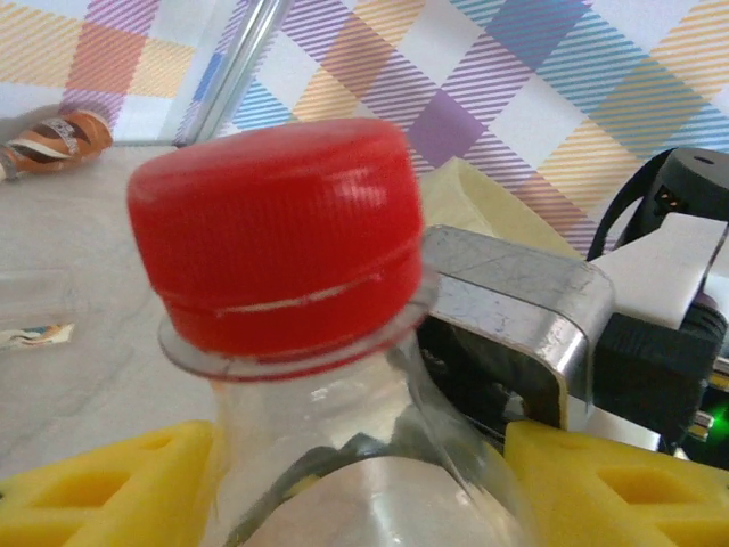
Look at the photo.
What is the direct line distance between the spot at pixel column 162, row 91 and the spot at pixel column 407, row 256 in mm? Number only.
733

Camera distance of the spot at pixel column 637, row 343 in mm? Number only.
74

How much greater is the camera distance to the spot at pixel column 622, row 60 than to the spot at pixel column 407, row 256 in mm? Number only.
470

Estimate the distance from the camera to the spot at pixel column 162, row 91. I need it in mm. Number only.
671

